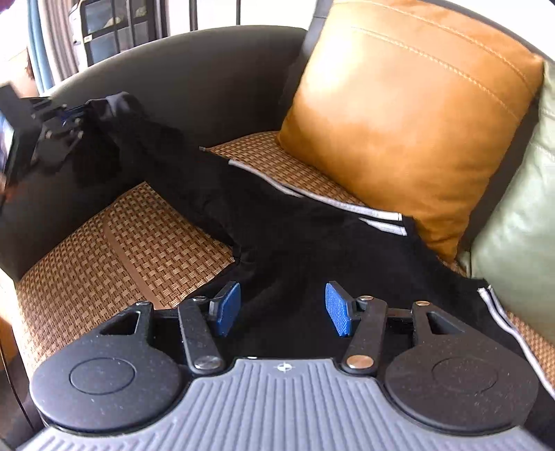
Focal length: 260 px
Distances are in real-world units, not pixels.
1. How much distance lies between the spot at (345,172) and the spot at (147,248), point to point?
36.4 centimetres.
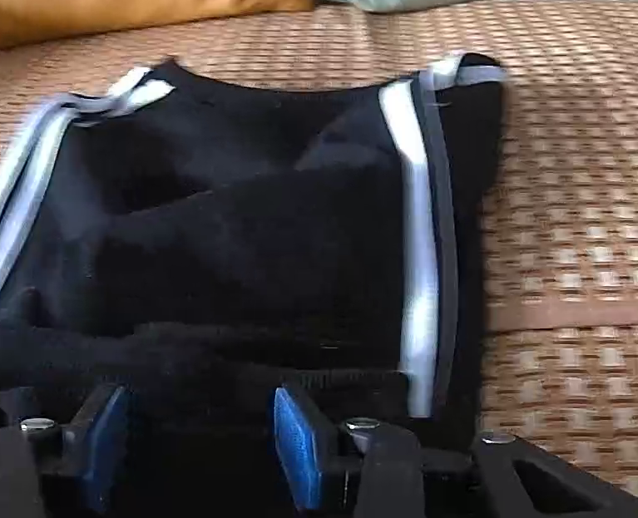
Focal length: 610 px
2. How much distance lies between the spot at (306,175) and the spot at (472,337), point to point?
9.4 centimetres.
